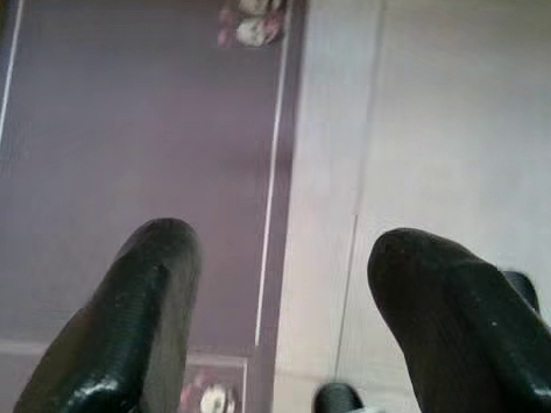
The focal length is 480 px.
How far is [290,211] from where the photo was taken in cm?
67.4

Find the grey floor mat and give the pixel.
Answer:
(127, 134)

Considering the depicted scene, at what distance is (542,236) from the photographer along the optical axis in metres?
0.67

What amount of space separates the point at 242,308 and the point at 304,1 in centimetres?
45.8

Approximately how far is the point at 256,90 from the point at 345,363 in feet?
1.33

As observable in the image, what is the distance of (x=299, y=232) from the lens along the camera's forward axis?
67.1 cm

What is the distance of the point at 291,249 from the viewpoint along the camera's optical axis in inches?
26.29

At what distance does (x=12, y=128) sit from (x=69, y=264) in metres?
0.22

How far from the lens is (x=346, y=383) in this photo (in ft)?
2.12

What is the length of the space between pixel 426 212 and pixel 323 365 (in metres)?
0.26

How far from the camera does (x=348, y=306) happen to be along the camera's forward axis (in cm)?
65.7

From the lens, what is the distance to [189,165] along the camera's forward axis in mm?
679

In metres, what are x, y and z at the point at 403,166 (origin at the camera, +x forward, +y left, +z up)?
(0.682, -0.182, 0.056)

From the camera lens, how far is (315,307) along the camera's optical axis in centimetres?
65.8

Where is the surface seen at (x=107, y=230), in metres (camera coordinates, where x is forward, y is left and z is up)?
(0.670, 0.240, -0.035)
